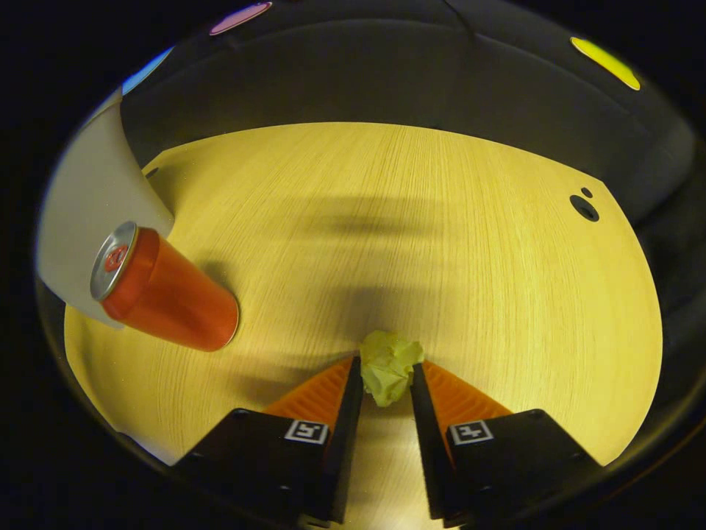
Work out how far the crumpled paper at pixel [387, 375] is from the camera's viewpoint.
The crumpled paper at pixel [387, 375] sits 11.0 centimeters from the camera.
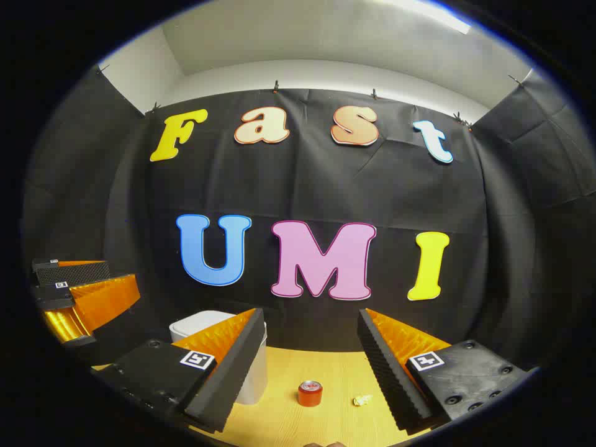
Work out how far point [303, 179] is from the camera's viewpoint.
Point [303, 179] sits 70.2 centimeters from the camera.
